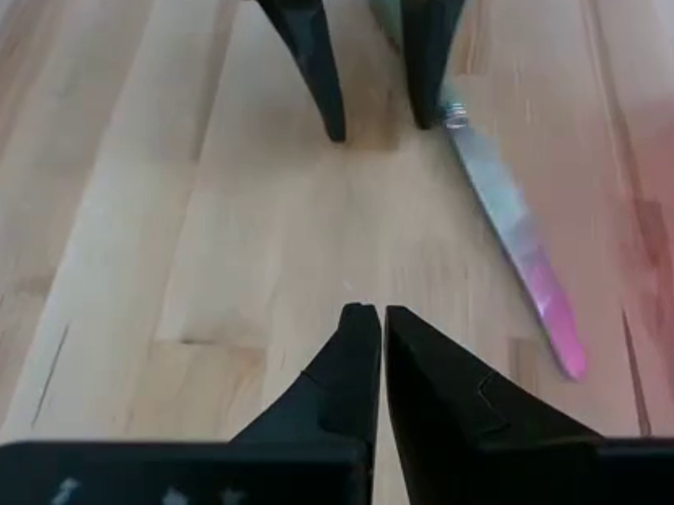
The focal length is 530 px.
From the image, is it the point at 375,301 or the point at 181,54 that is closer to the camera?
the point at 375,301

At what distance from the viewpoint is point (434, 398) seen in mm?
73

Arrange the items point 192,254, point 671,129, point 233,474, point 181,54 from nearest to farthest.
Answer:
1. point 233,474
2. point 192,254
3. point 671,129
4. point 181,54

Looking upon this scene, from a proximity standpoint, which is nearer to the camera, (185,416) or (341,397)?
(341,397)

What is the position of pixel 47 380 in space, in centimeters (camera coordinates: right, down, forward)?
(-10.5, 4.6, 19.2)

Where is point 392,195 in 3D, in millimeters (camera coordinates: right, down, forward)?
(23, -24, 223)

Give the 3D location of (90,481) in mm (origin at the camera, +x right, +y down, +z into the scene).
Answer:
(-16, 15, 35)

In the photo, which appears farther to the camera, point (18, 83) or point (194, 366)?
point (18, 83)

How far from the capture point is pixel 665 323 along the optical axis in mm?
196

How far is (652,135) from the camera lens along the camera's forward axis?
0.768 ft

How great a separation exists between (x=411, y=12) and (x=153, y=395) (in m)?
0.18

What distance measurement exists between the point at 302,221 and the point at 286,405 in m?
0.16

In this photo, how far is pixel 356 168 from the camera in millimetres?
230

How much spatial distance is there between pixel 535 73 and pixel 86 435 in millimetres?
245

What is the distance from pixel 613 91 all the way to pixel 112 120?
0.23 meters

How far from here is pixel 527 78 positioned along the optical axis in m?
0.25

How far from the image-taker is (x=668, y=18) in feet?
0.87

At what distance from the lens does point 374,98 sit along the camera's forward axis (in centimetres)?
24.7

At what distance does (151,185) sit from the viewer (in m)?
0.23

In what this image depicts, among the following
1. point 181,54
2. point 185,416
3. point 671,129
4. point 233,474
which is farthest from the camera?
point 181,54

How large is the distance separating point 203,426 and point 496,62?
0.687 ft

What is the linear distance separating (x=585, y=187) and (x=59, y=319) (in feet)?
0.72

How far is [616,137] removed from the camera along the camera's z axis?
0.768 ft
